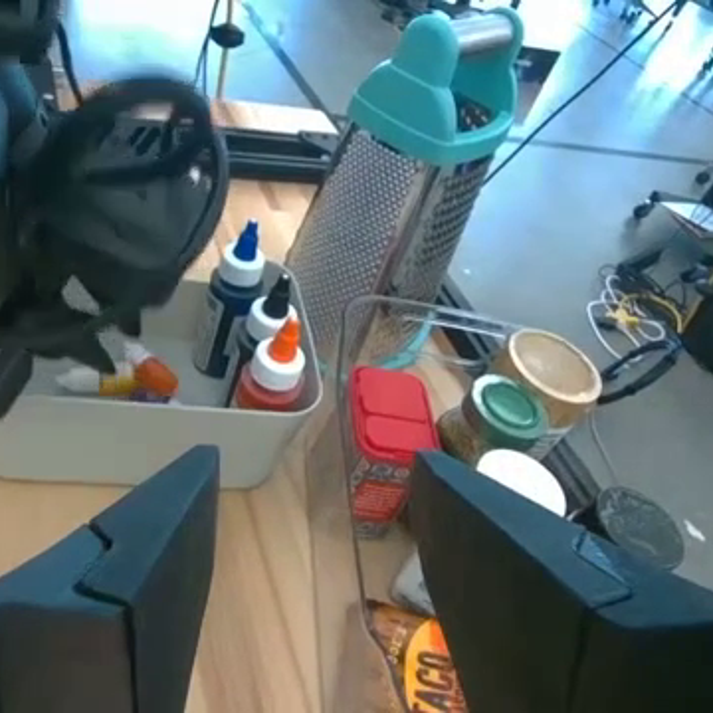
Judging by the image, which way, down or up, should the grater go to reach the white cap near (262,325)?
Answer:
down
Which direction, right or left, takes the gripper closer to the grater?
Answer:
right
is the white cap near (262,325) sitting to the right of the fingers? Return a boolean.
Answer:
false
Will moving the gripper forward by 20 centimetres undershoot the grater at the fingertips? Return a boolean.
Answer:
true
